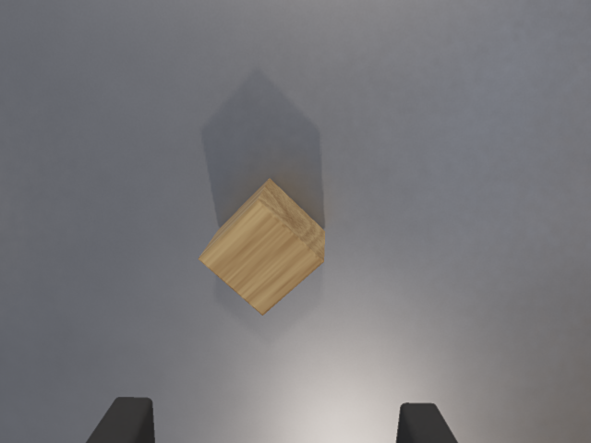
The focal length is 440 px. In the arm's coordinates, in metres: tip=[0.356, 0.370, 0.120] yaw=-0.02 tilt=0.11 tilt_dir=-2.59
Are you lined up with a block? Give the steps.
Block: pixel (266, 247)
Spot straight below the gripper: (302, 262)
Error right in the picture ≈ -0.011 m
Error up in the picture ≈ 0.021 m
Picture right, in the arm's axes = (cos(yaw), sin(yaw)) = (cos(-0.02), sin(-0.02)) = (1.000, -0.020)
Picture up, in the arm's axes = (-sin(yaw), cos(yaw)) = (0.020, 1.000)
Move = error right · picture right + error up · picture up = -0.011 · (1.000, -0.020) + 0.021 · (0.020, 1.000) = (-0.011, 0.021) m
New position = tip + move = (0.356, 0.370) + (-0.011, 0.021) = (0.345, 0.391) m
Distance to move = √((-0.011)² + 0.021²) = 0.024 m
Lined up (within 0.02 m)? 0.024 ≥ 0.02, so no
